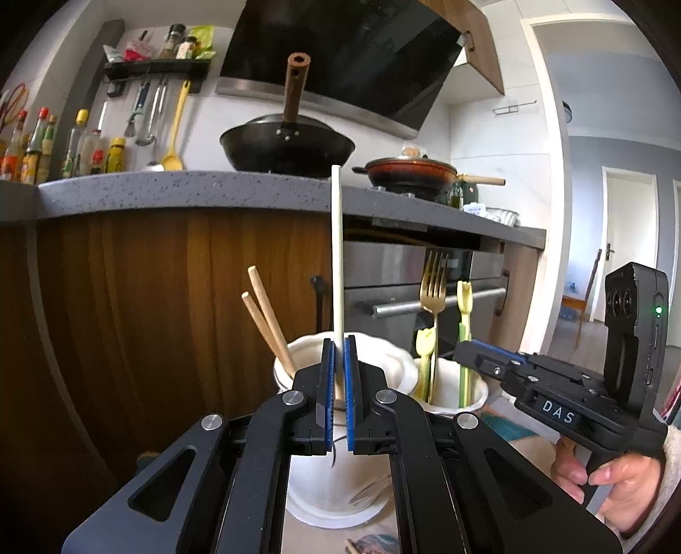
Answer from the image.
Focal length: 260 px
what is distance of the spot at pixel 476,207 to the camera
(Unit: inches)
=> 33.8 in
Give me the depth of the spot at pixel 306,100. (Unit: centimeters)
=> 80.4 cm
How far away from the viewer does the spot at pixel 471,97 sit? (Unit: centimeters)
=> 106.3 cm
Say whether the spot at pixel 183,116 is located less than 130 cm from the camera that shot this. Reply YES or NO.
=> YES
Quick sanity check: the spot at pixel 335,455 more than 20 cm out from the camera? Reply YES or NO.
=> NO
